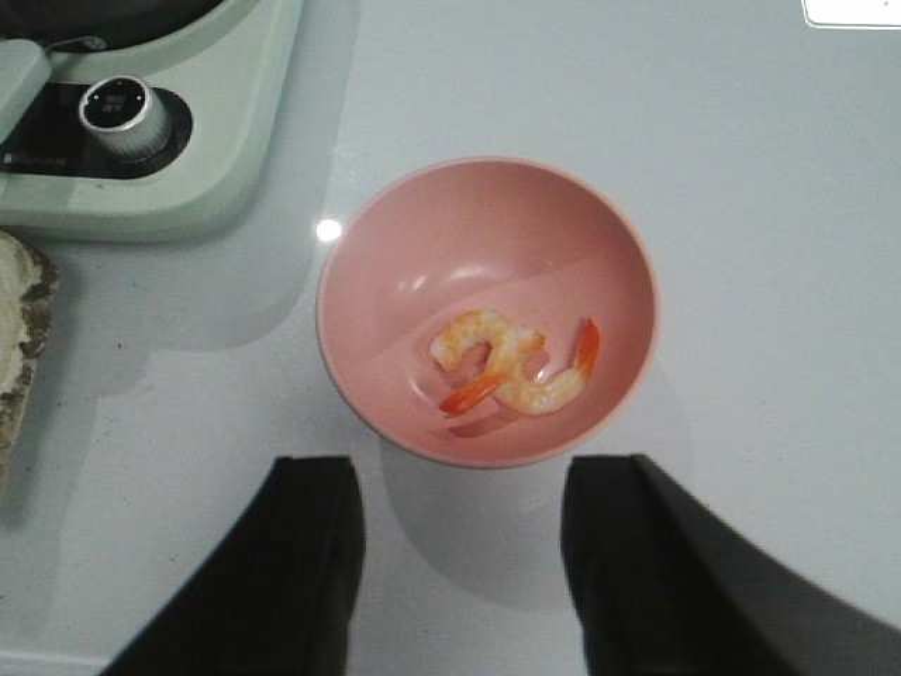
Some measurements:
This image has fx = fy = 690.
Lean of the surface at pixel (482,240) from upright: 35 deg
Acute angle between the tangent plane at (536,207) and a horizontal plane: 63 deg
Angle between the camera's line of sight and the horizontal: 67 deg
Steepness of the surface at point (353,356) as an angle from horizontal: 69 deg
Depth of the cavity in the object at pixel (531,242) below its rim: 4.8 cm
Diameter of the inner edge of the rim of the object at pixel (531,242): 12.6 cm
